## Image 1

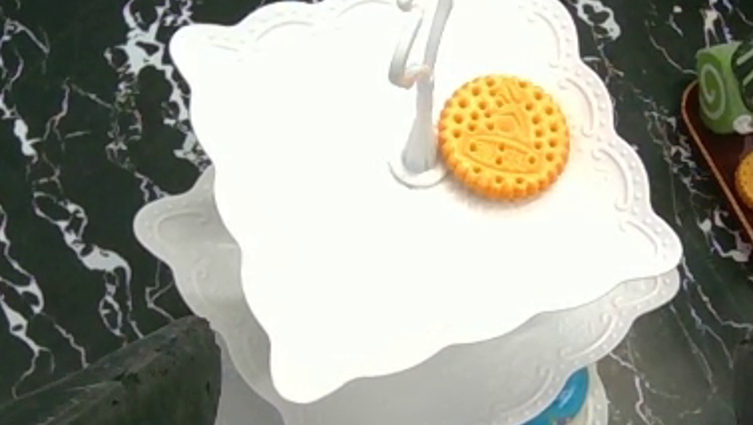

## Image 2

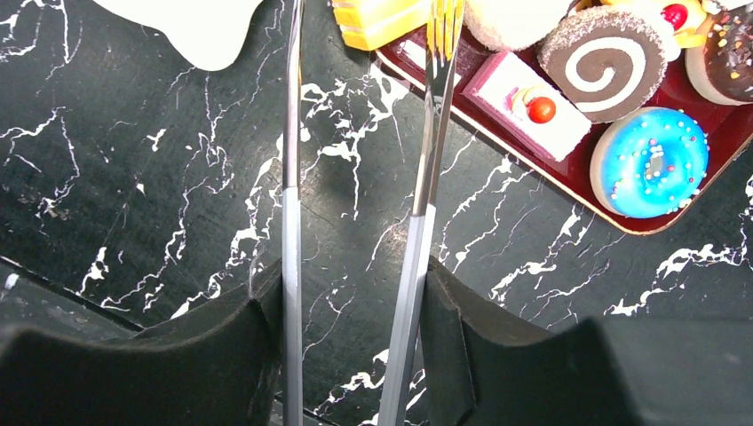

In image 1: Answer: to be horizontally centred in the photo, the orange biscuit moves left.
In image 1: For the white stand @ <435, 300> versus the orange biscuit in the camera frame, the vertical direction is down.
